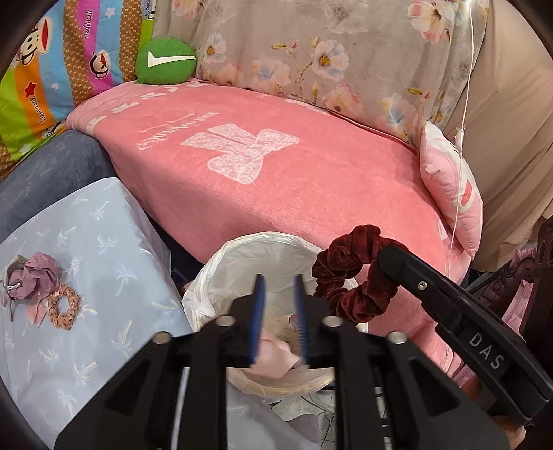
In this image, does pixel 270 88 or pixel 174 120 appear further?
pixel 270 88

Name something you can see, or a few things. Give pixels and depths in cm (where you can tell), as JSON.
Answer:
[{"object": "dark red velvet scrunchie", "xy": [359, 301]}, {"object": "spotted peach scrunchie", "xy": [64, 306]}, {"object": "green round cushion", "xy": [165, 62], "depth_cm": 72.5}, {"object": "light blue cover", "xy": [86, 242]}, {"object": "white-lined bin", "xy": [241, 249], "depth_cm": 33.9}, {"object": "pale pink cloth", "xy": [272, 360]}]

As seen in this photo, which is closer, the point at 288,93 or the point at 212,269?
the point at 212,269

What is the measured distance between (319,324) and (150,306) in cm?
26.0

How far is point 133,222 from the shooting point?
0.32m

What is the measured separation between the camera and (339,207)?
40.1 cm

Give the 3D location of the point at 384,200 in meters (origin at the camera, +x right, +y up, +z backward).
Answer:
(0.239, 0.059, -0.451)

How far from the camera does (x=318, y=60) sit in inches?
25.61

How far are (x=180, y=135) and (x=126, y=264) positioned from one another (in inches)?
13.60

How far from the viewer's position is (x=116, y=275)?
0.812 ft

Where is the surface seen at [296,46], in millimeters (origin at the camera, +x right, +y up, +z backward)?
(62, 730, -633)

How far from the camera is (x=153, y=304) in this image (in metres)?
0.24

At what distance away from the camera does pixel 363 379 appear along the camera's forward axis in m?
0.05

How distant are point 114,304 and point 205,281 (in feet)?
0.49

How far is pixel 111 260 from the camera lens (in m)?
0.26

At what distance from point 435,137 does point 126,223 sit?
0.88 m

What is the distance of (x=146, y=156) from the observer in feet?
1.30

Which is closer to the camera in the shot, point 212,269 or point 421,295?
point 421,295
